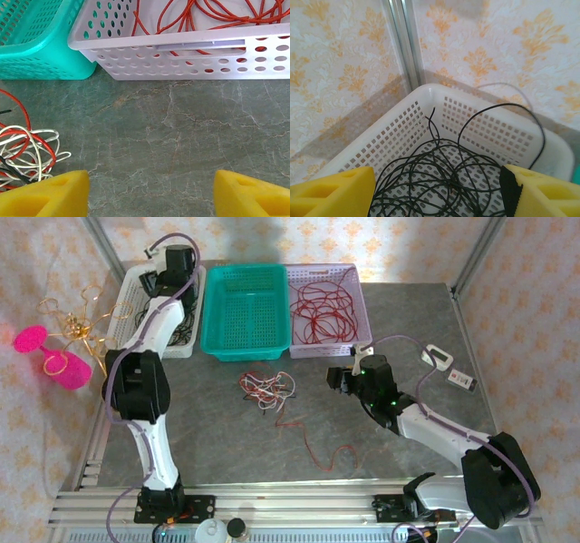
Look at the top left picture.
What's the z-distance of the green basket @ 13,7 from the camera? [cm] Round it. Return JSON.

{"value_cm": 41}

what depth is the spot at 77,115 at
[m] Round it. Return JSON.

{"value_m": 0.29}

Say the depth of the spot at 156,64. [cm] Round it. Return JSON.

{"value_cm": 23}

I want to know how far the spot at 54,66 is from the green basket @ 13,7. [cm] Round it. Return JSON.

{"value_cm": 23}

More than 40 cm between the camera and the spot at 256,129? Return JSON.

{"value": false}

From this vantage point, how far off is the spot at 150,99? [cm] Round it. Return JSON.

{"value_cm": 26}

